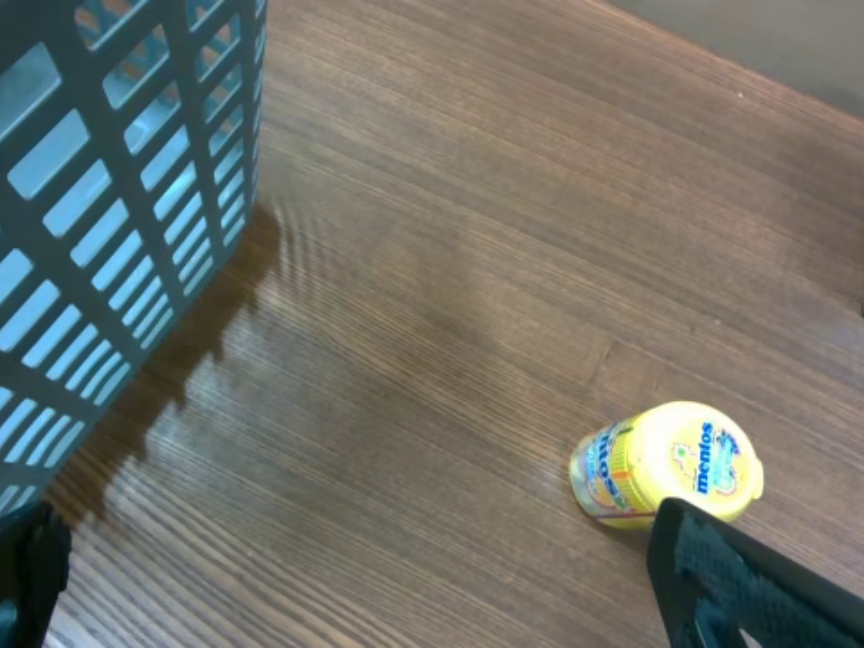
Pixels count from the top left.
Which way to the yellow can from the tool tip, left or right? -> right
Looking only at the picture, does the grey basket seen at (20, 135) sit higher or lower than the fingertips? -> higher
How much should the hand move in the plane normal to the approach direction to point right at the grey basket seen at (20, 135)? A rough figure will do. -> left 8 centimeters, up 5 centimeters
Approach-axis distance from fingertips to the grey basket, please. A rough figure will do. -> approximately 8 centimeters
